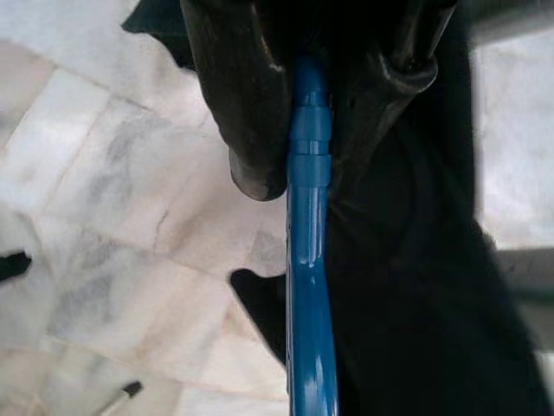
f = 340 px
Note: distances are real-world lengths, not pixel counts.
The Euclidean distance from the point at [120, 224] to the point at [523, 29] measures 28.9 inches.
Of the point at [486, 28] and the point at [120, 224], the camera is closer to the point at [486, 28].
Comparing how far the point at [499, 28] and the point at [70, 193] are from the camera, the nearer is the point at [499, 28].
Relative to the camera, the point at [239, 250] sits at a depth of 30.4 inches.
